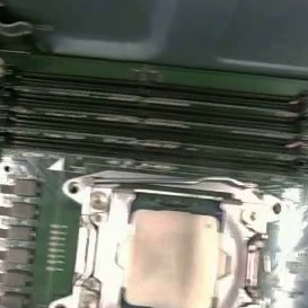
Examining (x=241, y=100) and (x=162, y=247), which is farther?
(x=241, y=100)

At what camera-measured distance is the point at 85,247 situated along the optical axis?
7.72 inches

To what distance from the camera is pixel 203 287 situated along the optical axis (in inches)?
7.68

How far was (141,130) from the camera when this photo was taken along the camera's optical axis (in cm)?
21.1

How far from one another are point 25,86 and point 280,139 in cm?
12.1

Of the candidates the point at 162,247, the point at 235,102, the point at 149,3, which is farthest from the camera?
the point at 235,102

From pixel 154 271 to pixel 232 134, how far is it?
0.073 m

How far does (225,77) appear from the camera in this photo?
21.9cm

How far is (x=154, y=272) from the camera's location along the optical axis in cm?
19.4

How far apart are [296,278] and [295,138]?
6.4 centimetres

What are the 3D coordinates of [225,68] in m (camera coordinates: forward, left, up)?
(0.219, -0.033, 0.040)

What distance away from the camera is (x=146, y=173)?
20.8 cm

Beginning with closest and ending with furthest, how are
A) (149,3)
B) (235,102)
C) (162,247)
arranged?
(149,3) < (162,247) < (235,102)

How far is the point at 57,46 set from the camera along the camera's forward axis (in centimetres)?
21.4

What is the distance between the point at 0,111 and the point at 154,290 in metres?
0.104

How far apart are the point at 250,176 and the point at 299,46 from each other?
0.059 m

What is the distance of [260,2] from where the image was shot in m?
0.167

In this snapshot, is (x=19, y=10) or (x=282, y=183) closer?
(x=19, y=10)

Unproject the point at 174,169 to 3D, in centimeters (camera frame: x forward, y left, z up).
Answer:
(21.0, -0.9, -0.8)

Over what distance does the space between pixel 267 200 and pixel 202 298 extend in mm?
54

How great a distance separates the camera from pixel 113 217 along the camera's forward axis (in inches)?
7.81

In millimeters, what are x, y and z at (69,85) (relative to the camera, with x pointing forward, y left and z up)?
(210, 40, 32)
